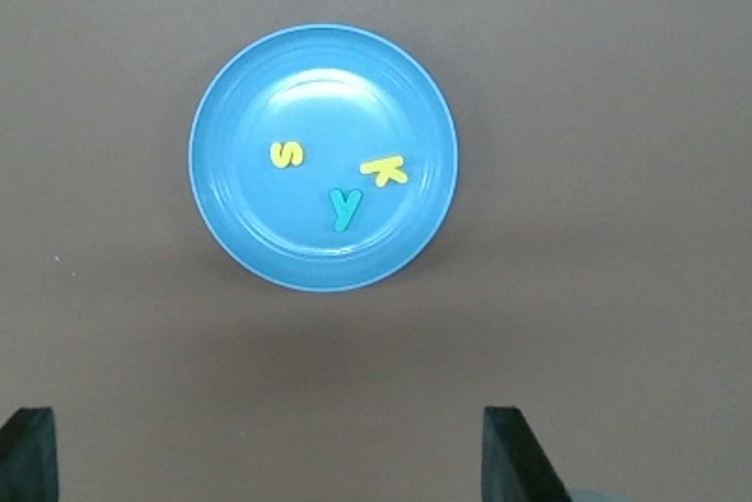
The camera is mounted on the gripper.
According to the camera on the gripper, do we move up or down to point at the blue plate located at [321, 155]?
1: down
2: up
2
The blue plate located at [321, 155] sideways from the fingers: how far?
1.3 cm right.
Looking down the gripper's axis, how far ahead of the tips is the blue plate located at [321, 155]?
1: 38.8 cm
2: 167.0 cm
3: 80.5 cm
1
